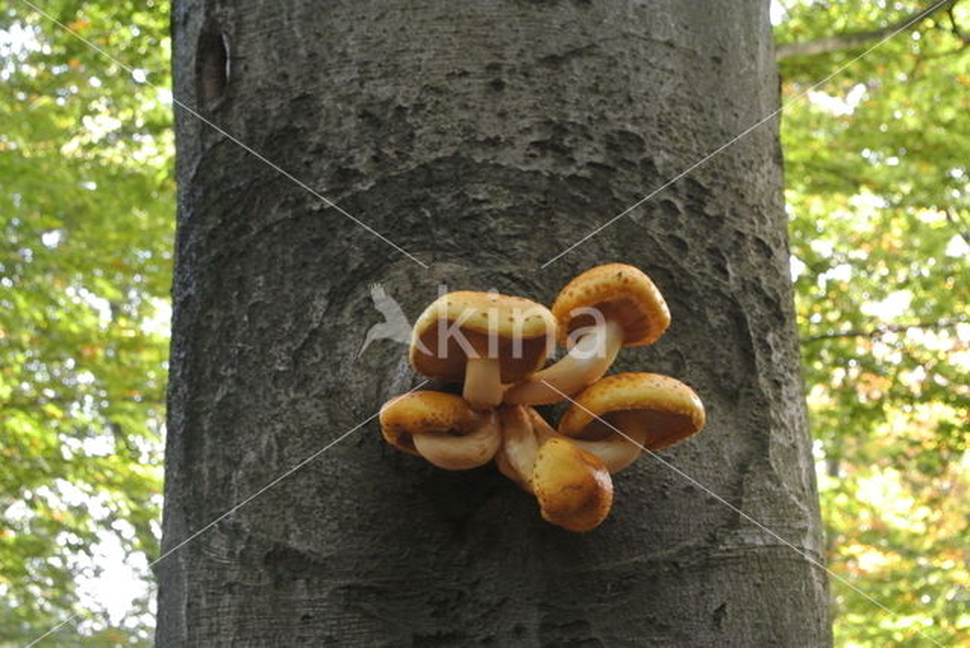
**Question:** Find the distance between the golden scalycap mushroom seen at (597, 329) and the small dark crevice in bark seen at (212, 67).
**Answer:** 39.9 cm

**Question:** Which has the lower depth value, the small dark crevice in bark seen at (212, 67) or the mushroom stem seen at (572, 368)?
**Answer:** the mushroom stem

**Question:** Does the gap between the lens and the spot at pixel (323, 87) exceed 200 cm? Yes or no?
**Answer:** no

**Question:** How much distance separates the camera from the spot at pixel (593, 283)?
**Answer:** 87.8 cm

